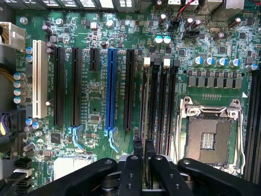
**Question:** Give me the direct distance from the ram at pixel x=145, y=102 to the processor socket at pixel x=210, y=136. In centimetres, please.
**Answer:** Approx. 8.6 centimetres.

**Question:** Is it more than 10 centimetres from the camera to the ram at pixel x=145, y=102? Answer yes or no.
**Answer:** Yes.

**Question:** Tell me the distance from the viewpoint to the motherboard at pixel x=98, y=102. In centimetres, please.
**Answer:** Approx. 19.0 centimetres.

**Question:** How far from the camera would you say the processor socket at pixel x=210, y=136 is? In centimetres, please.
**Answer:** Approx. 18.6 centimetres.

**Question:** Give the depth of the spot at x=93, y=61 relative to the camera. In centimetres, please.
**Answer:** Approx. 17.9 centimetres.

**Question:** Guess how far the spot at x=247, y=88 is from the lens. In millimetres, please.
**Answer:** Approx. 182 millimetres.

